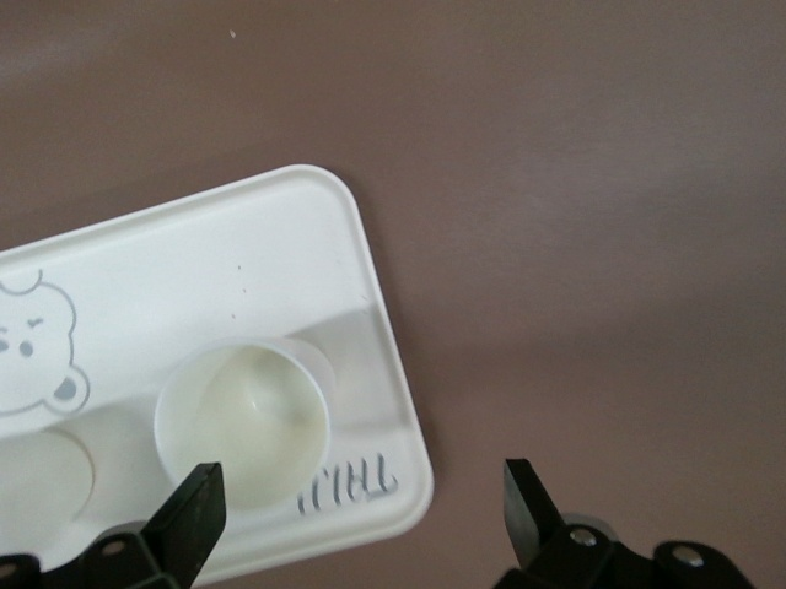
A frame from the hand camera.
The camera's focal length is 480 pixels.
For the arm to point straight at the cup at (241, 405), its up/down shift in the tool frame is 2 cm down.
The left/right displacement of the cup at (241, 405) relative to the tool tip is 8 cm left.
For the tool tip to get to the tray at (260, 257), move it 7 cm left, 7 cm up and 13 cm forward.
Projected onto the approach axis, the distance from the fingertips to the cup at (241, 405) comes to 13 cm.
